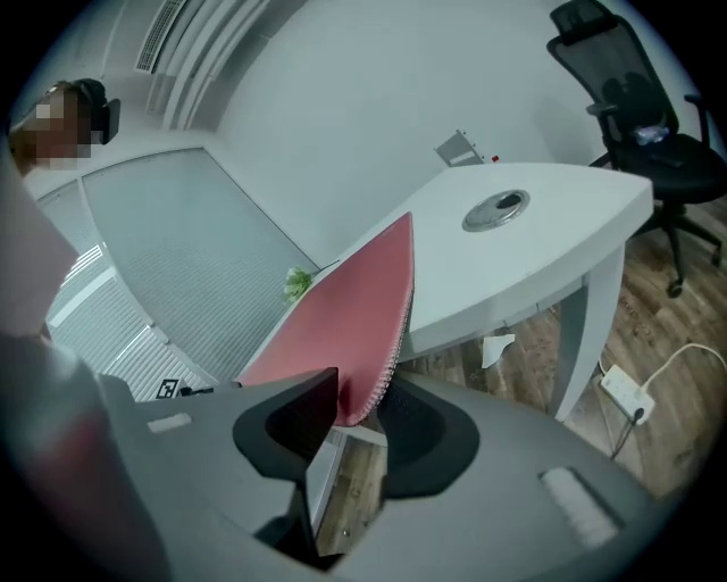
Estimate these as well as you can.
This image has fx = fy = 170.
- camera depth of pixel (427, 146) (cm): 91
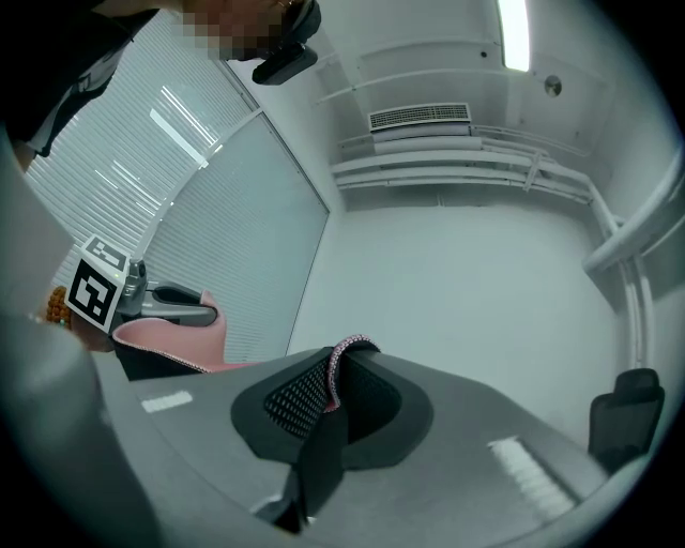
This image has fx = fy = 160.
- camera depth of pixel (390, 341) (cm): 114
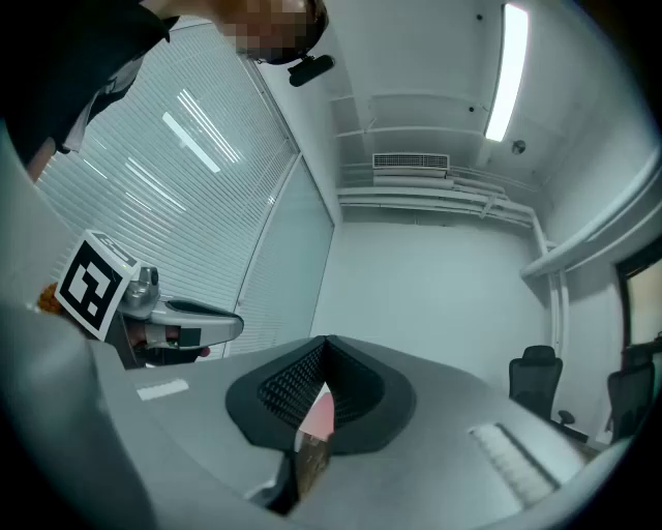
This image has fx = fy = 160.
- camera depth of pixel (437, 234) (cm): 192
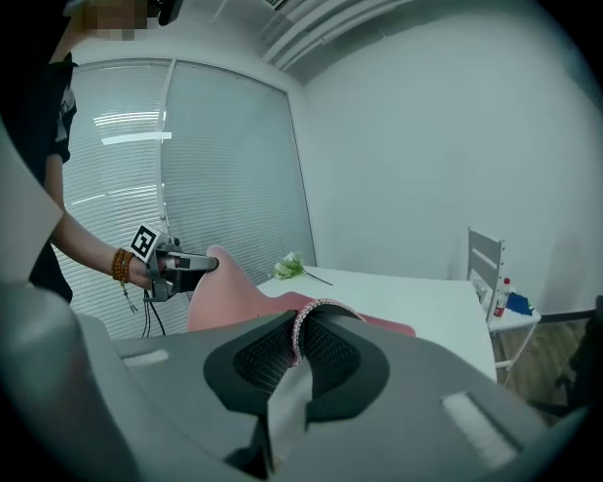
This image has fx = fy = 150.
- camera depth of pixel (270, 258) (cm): 106
